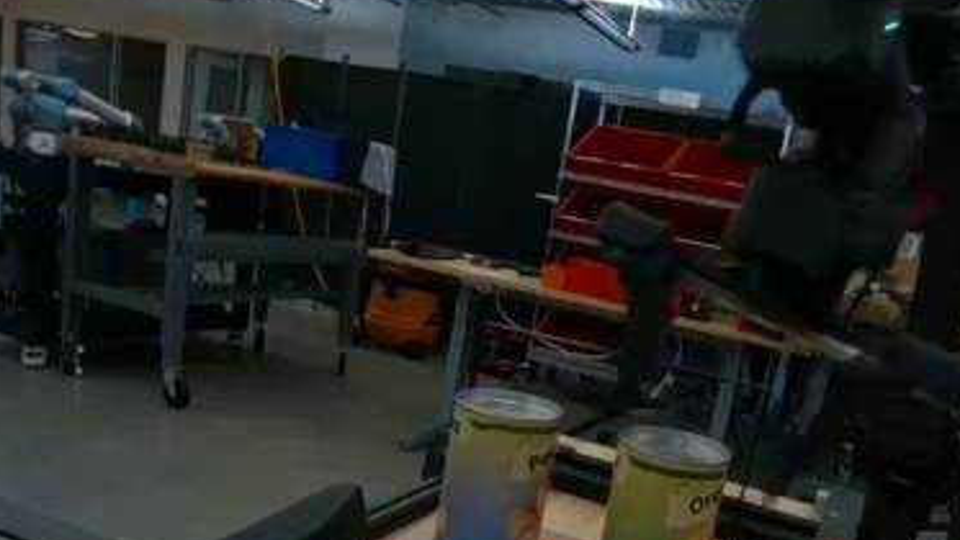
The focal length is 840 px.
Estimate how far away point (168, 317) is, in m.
3.60
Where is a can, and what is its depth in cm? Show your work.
Pixel: (503, 443)
Endpoints: (446, 472), (545, 488)
Size in the image = √((545 - 446)² + (488 - 472)²) = 100 px
Physical size ≈ 6.1 cm
Distance = focal length · physical size / size in the image = 840 · 6.1 / 100 = 51.2 cm
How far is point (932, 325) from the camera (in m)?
0.66
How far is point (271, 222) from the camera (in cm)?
416.1
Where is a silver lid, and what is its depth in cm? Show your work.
Pixel: (675, 446)
Endpoints: (621, 435), (729, 459)
Size in the image = √((729 - 621)² + (459 - 435)²) = 111 px
Physical size ≈ 6.4 cm
Distance = focal length · physical size / size in the image = 840 · 6.4 / 111 = 48.4 cm
